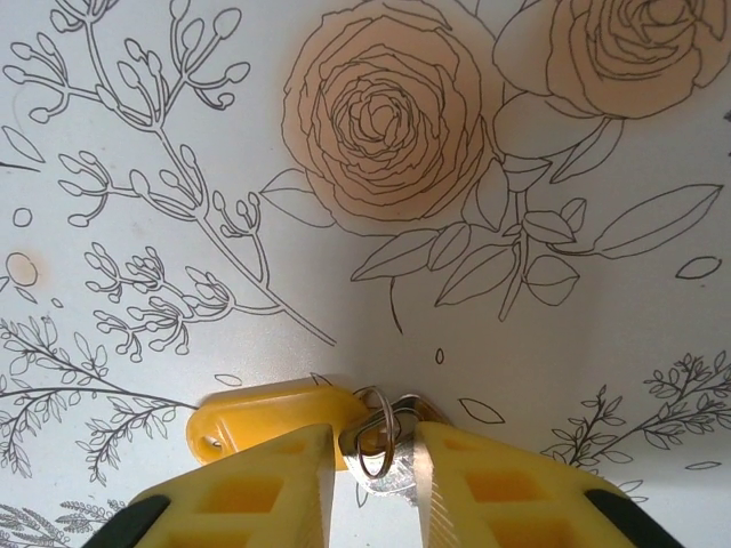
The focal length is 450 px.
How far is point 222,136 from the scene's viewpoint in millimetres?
87

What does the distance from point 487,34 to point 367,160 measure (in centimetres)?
2.8

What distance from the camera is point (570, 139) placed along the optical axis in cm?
7.3

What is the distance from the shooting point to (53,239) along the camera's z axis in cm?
10.4

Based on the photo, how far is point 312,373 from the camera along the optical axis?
0.324ft

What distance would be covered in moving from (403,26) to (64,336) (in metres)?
0.108

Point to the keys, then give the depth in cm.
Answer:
(268, 417), 10.4 cm

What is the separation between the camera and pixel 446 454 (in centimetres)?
7.5

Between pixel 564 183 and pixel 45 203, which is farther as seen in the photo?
pixel 45 203

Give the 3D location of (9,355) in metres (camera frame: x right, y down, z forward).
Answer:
(-0.097, 0.022, 0.119)

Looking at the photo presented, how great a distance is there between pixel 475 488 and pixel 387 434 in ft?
0.094

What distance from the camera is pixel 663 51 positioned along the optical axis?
67 millimetres

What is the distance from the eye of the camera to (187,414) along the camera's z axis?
0.111 metres

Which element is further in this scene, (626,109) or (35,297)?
(35,297)

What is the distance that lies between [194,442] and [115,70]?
0.087 metres

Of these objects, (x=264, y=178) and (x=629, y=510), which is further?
(x=264, y=178)

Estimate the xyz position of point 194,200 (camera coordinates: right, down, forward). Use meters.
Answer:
(-0.036, -0.015, 0.093)

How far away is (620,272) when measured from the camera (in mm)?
78
